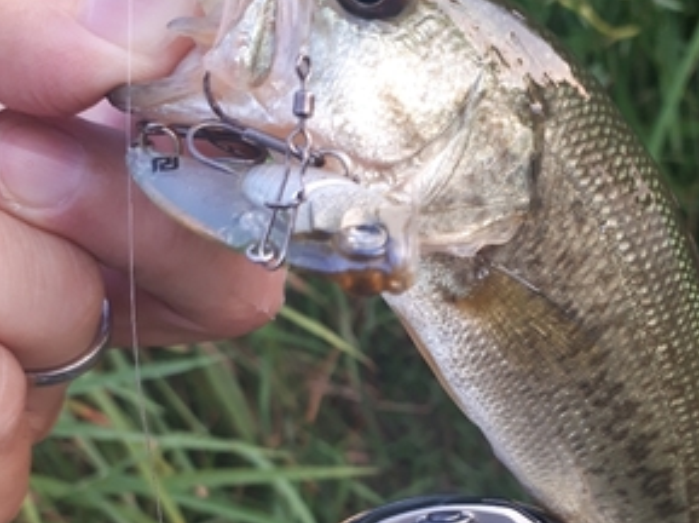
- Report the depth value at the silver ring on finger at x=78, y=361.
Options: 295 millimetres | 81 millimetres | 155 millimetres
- 295 millimetres
